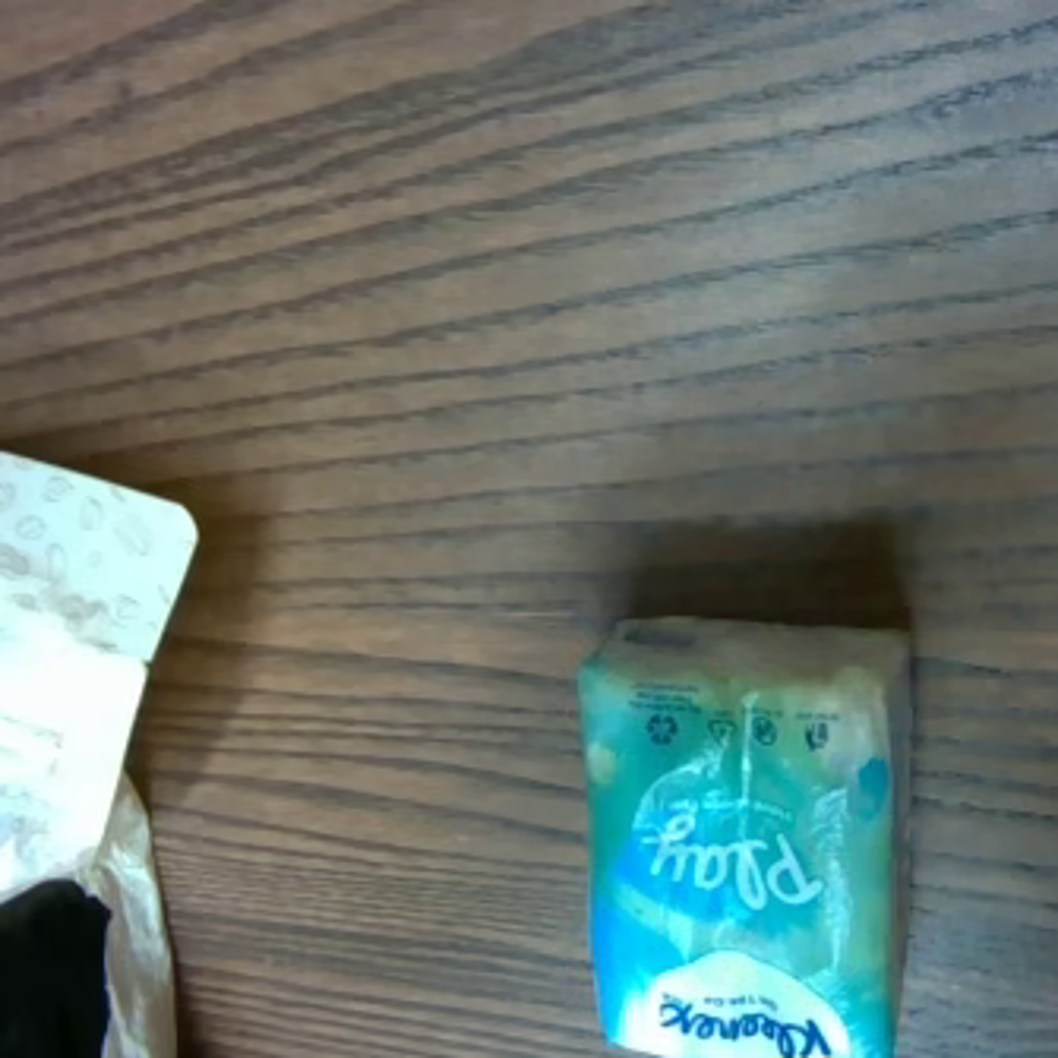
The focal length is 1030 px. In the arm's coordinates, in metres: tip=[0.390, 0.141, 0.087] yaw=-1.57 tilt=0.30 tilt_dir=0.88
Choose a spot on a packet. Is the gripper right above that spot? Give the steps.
Packet: pixel (743, 715)
Where the gripper would land: (736, 725)
Gap right in the image ≈ 0.001 m
Gap up in the image ≈ 0.001 m
Image right, in the arm's axes = (cos(yaw), sin(yaw)) = (cos(-1.57), sin(-1.57)) = (0.001, -1.000)
Image up, in the arm's axes = (-sin(yaw), cos(yaw)) = (1.000, 0.001)
Move = gap right * image right + gap up * image up = 0.001 * (0.001, -1.000) + 0.001 * (1.000, 0.001) = (0.001, -0.001) m
Target = tip + move = (0.390, 0.141) + (0.001, -0.001) = (0.391, 0.140) m
Length of the move = sqrt(0.001^2 + (-0.001)^2) = 0.001 m
Lined up (within 0.02 m)? 0.001 < 0.02, so yes
